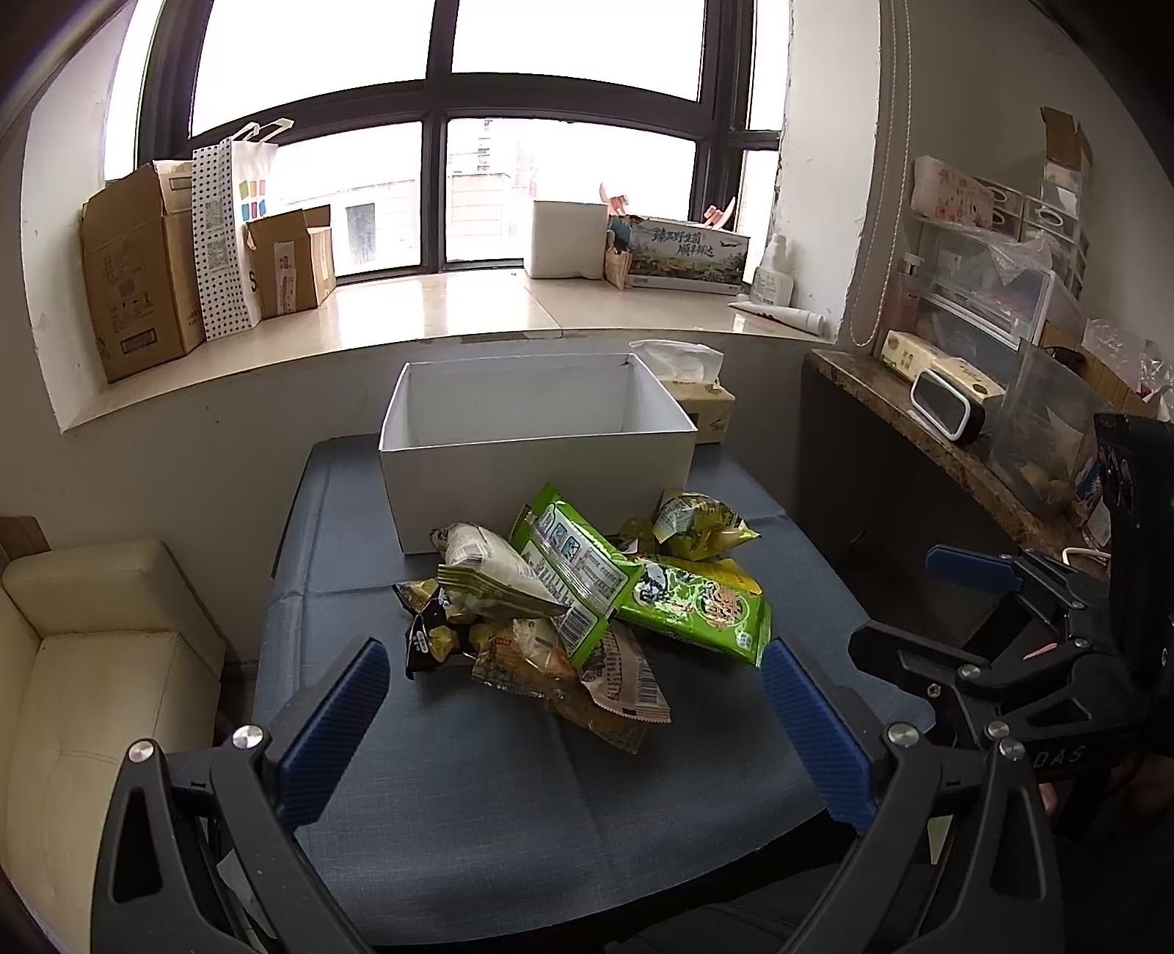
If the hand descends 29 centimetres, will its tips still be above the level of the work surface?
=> No
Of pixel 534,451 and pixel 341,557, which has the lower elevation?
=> Pixel 341,557
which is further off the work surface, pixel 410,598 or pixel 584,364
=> Pixel 584,364
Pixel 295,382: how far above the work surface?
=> 9.5 centimetres
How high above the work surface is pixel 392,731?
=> 0.0 centimetres
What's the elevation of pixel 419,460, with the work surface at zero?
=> 10.9 centimetres
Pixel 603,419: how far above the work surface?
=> 3.0 centimetres
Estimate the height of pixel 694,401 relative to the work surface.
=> 7.3 centimetres
